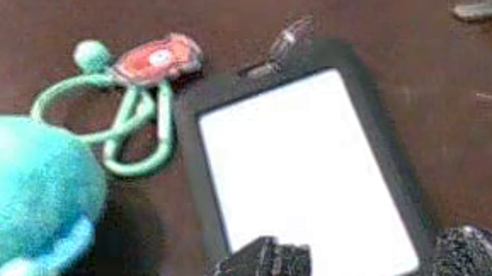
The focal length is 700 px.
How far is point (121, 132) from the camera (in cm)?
23.2
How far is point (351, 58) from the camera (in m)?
0.237
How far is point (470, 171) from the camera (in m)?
0.209
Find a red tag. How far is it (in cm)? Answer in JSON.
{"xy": [171, 57], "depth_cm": 25.0}
